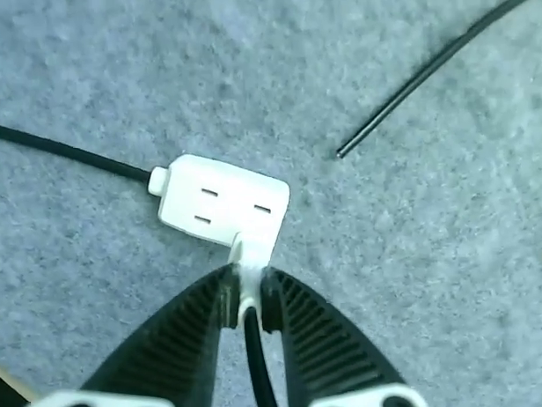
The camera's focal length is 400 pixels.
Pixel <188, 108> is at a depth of 16.1 centimetres.
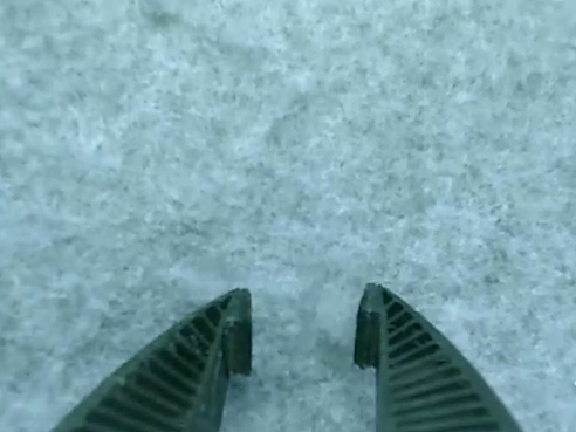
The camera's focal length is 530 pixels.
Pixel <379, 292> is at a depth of 11.5 centimetres.
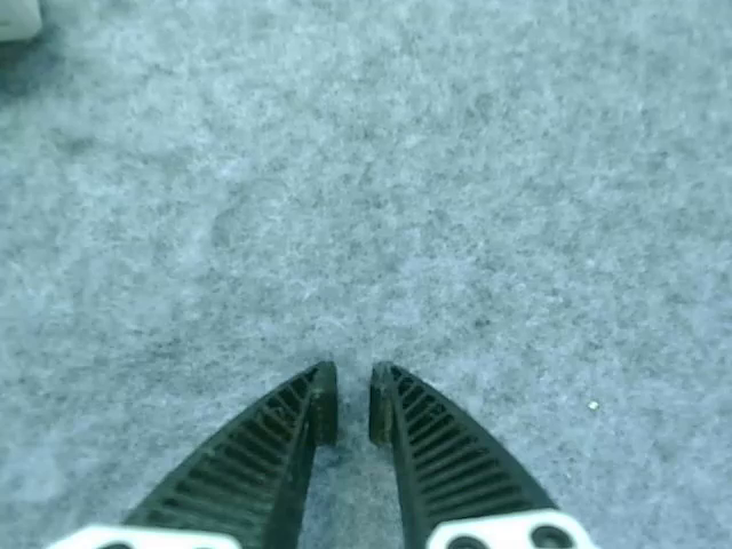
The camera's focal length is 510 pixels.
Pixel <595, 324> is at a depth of 12.5 centimetres.
